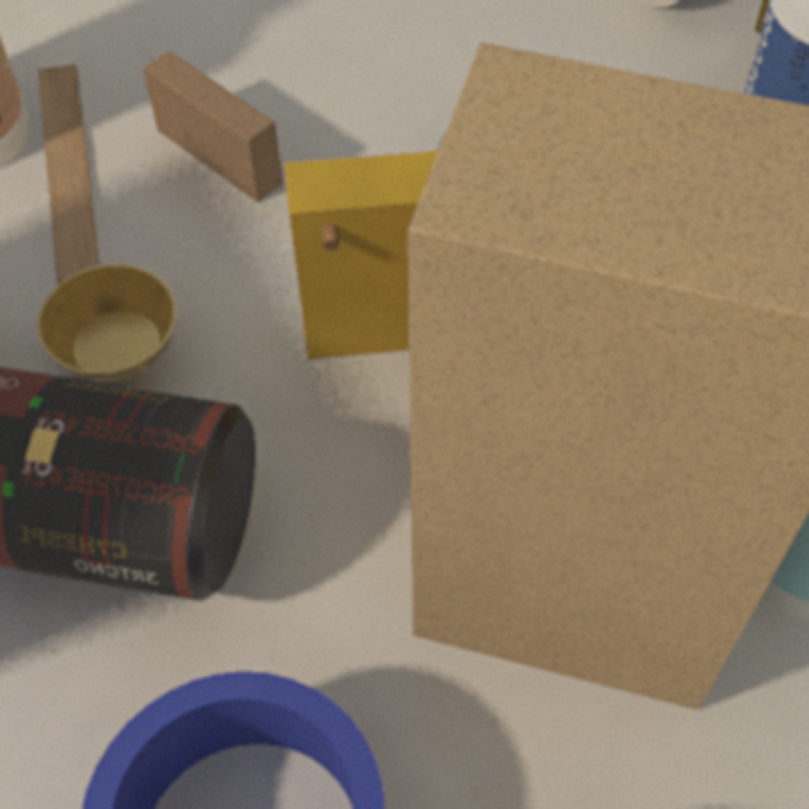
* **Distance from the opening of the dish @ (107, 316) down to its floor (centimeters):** 2.0cm
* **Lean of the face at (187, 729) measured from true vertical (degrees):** 0 degrees
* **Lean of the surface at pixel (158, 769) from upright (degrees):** 0 degrees
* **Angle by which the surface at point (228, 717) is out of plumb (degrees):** 0 degrees
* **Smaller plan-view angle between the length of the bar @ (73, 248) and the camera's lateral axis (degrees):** 77 degrees
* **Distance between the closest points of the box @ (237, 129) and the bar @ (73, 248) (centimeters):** 3.5cm
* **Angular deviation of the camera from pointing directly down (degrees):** 33 degrees
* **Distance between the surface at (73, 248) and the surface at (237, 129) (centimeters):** 9.4cm
